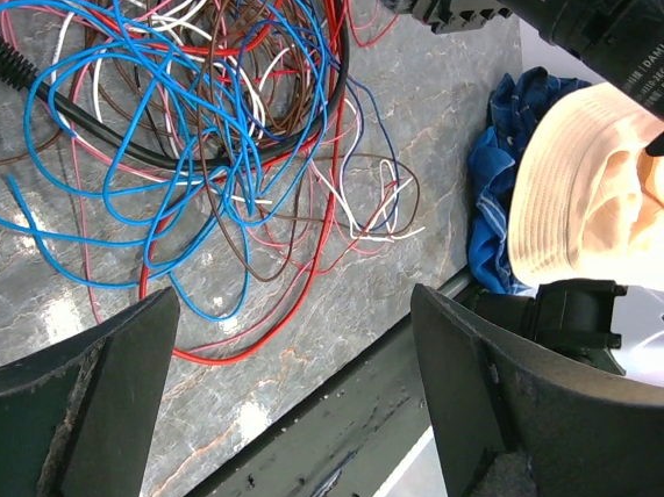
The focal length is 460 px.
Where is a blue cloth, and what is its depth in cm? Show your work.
Pixel: (520, 106)
Edge pixels: (479, 280), (544, 69)
Apparent size = sqrt((544 - 479)^2 + (280 - 69)^2) = 221 px
Physical size ≈ 25.9 cm
Depth = focal length * physical size / apparent size = 460 * 25.9 / 221 = 53.9 cm
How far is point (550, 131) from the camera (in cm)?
49.6
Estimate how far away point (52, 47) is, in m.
0.191
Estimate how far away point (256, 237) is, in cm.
27.6
